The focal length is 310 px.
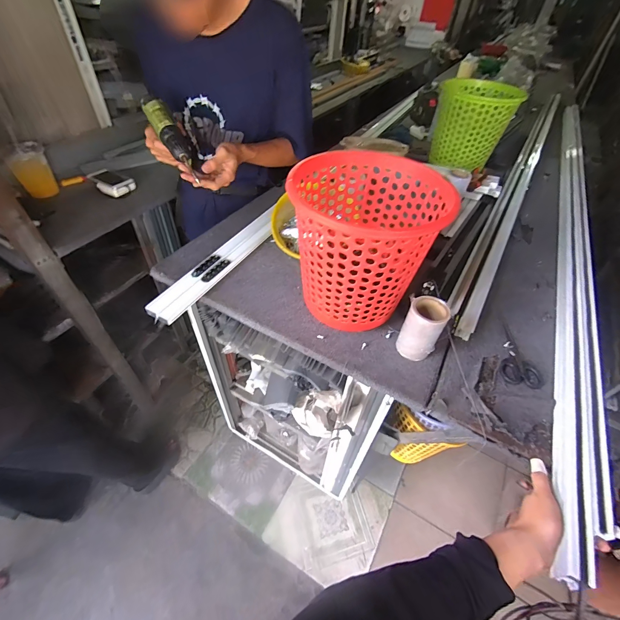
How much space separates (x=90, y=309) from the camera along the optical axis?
1014 millimetres

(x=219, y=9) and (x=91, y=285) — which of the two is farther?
(x=91, y=285)

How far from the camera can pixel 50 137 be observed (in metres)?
1.092

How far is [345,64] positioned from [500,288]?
229.9 cm

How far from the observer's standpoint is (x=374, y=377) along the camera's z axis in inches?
20.69

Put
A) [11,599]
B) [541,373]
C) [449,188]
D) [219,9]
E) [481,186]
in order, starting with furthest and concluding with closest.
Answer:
1. [11,599]
2. [481,186]
3. [219,9]
4. [541,373]
5. [449,188]

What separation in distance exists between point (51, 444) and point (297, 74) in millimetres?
1180

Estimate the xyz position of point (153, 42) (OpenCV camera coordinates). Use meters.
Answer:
(-0.354, -0.603, 0.706)

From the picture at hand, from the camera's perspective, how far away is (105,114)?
48.20 inches

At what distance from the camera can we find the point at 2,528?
1158 millimetres

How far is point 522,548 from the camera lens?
0.370 meters

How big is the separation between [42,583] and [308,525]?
926 mm

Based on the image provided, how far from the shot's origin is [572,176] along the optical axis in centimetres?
106.3

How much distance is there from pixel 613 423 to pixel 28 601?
245.8 cm

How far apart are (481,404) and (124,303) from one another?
1.568 meters

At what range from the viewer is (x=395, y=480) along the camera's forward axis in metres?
1.350

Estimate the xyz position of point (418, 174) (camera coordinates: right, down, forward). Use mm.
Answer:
(180, -224, 518)

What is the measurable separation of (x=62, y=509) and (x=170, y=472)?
0.384m

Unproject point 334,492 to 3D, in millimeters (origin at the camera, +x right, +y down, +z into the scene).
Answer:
(91, 663, 1139)

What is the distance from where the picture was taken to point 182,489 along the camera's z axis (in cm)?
130.0

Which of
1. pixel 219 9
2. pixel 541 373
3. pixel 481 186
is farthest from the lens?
pixel 481 186

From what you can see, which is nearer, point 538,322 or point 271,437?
point 538,322

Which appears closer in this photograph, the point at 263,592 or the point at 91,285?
the point at 263,592
